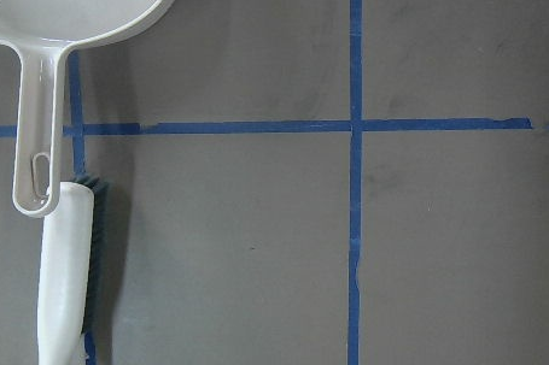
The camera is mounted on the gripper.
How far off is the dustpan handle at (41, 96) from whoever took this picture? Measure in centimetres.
41.6 cm
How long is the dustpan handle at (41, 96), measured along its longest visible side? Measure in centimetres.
12.1 cm
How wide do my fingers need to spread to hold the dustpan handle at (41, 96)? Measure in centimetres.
3.0 cm
